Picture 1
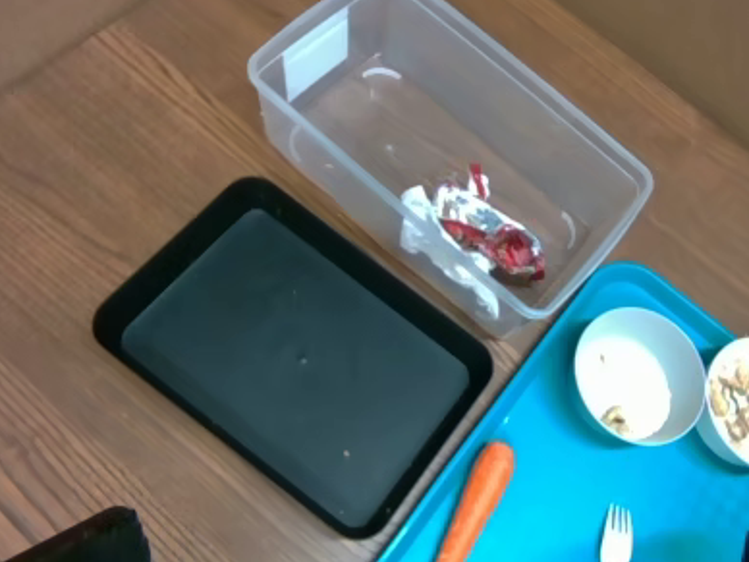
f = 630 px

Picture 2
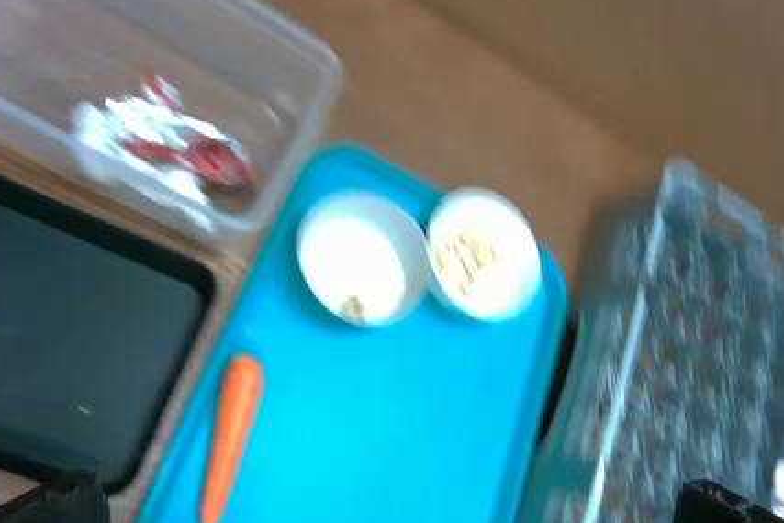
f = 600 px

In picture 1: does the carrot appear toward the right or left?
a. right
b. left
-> a.
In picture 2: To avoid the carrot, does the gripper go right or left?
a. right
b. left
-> a.
